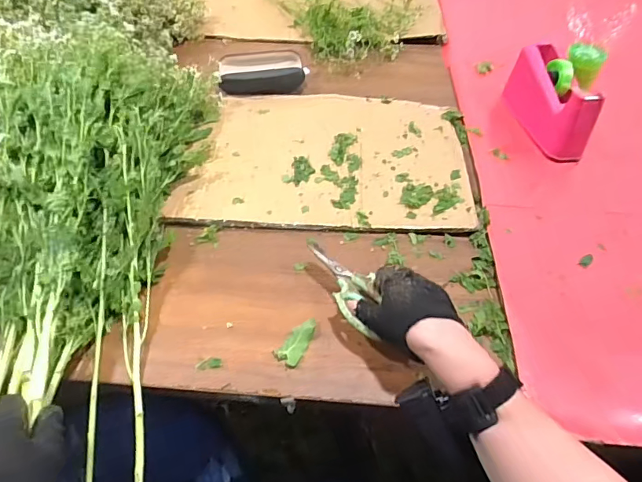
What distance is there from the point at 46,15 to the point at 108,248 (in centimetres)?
57.3

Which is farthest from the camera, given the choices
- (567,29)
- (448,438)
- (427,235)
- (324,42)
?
(324,42)

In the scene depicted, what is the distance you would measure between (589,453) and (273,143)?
611 millimetres

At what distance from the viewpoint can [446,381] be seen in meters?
0.429

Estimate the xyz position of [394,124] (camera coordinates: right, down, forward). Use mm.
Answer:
(130, -206, 811)

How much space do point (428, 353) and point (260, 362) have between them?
7.78 inches

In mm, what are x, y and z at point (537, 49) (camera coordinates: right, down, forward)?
(375, -330, 787)

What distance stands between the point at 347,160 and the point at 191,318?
357mm

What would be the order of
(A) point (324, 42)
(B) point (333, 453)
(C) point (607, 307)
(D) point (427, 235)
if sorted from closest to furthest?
1. (C) point (607, 307)
2. (D) point (427, 235)
3. (A) point (324, 42)
4. (B) point (333, 453)

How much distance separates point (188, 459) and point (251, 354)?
65.4cm

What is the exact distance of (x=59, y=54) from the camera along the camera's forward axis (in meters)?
0.718

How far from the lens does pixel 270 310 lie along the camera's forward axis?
22.70 inches

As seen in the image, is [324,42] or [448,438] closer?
[448,438]

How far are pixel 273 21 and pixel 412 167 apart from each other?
0.591m

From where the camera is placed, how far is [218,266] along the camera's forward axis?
62.2cm

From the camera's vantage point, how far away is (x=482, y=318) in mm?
568

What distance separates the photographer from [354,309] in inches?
20.37

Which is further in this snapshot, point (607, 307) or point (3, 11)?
point (3, 11)

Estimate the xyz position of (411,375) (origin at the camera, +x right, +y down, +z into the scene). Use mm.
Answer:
(103, 154, 526)

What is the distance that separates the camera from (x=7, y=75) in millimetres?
687

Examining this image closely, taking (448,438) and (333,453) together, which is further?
(333,453)

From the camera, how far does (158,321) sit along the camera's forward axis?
57.0cm

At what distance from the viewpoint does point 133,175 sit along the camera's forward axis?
617 mm
